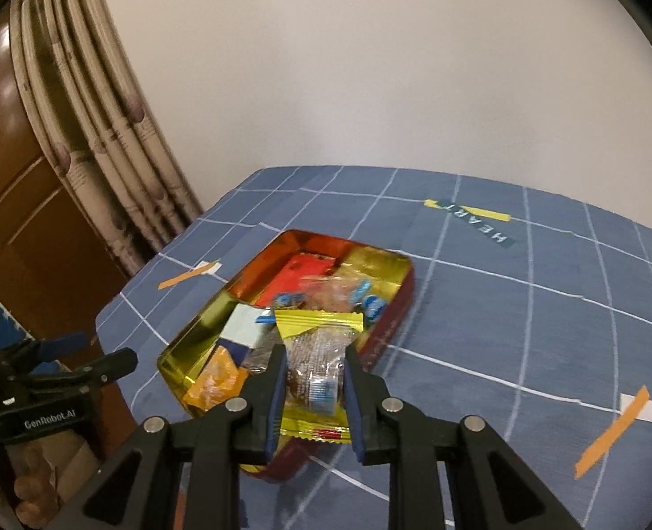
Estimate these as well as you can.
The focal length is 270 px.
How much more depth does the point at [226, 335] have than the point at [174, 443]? The extra depth of the point at [226, 335] over the point at [174, 443] is 0.222m.
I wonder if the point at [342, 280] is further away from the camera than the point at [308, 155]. no
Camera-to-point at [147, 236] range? From the viewpoint of this photo, the point at [147, 236] is 0.920m away.
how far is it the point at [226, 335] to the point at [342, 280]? Going straight from the point at [226, 335] to the point at [342, 280] covers 0.139m.
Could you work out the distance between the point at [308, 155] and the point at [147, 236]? Taking depth into account, the point at [308, 155] and the point at [147, 236] are 0.743m apart.
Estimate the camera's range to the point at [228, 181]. The depth of the point at [228, 181] is 0.858m.
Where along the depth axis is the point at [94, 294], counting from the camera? In this image, the depth of the point at [94, 294] is roughly 0.822m.
